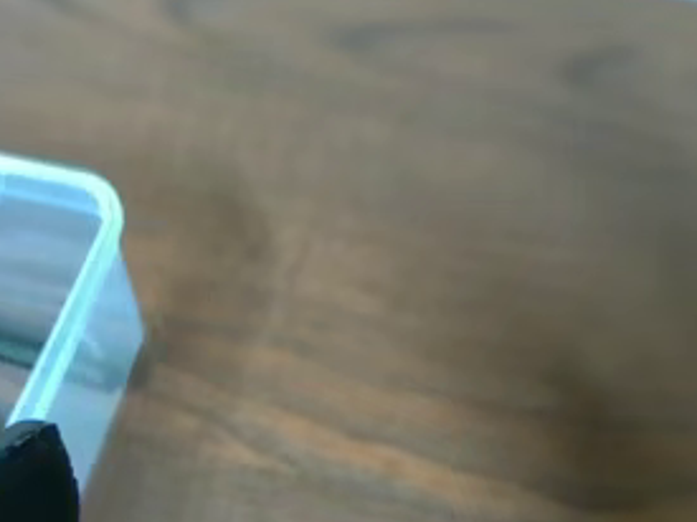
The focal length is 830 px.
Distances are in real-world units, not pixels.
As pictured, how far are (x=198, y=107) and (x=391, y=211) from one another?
12.2 cm

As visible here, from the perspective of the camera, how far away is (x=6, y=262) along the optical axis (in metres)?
0.376

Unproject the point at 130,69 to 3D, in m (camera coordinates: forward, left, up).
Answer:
(0.463, 0.119, 0.107)

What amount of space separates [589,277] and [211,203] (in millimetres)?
189

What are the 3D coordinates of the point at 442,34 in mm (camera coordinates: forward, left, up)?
(474, -56, 134)

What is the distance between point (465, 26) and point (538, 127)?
0.281 feet

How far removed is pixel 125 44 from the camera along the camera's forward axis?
0.474 metres

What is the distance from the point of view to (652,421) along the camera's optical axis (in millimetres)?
354

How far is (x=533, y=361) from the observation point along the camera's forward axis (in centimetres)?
37.0

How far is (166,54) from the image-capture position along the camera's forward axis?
470 millimetres

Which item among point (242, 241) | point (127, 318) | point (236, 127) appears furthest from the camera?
point (236, 127)

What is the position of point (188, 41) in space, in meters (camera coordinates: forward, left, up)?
(0.474, 0.090, 0.126)

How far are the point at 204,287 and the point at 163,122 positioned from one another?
0.104 meters

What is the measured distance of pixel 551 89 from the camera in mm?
450

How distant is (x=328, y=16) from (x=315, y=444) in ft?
0.837

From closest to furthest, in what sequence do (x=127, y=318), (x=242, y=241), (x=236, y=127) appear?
(x=127, y=318)
(x=242, y=241)
(x=236, y=127)

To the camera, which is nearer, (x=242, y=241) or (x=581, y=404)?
(x=581, y=404)

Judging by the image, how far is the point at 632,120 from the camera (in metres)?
0.439

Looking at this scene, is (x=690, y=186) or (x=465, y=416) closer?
(x=465, y=416)

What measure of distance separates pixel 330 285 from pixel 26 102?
198 millimetres

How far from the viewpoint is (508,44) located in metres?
0.469

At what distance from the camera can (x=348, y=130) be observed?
440 mm

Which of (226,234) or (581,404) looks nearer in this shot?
(581,404)
